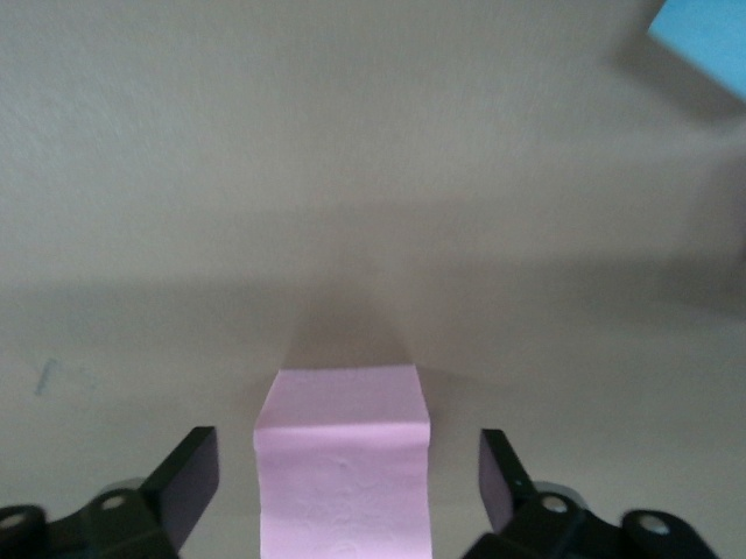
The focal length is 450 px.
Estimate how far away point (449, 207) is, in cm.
19.4
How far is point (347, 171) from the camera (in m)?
0.190
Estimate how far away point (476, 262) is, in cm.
19.9
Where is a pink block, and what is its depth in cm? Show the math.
Pixel: (340, 433)
Opposite edges: (258, 465), (427, 462)
Size in pixels = √((427 - 258)² + (465 - 462)²) = 169 px
True size ≈ 5.6 cm
Depth = focal length × true size / size in pixels = 450 × 5.6 / 169 = 14.9 cm
